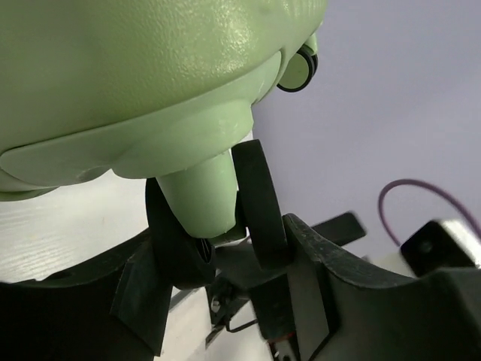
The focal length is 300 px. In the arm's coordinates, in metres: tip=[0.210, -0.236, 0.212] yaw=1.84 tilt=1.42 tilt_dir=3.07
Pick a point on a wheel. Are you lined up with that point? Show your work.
Wheel: at (255, 195)
Spot straight below the gripper: (3, 239)
Offset right in the image ≈ -0.034 m, after correcting for the viewing angle (in raw pixels, the point is right of the landing spot)
Offset up in the image ≈ -0.001 m
Image right, in the arm's axes = (cos(yaw), sin(yaw)) = (cos(1.84), sin(1.84)) = (-0.266, 0.964)
Image up, in the arm's axes = (-sin(yaw), cos(yaw)) = (-0.964, -0.266)
Move = offset right · image right + offset up · image up = -0.034 · (-0.266, 0.964) + (-0.001) · (-0.964, -0.266) = (0.010, -0.033) m
Goal = tip + move = (0.210, -0.236) + (0.010, -0.033) = (0.220, -0.269) m
Length of the move = √(0.010² + (-0.033)²) = 0.034 m
Lined up (within 0.02 m)? 0.034 ≥ 0.02, so no
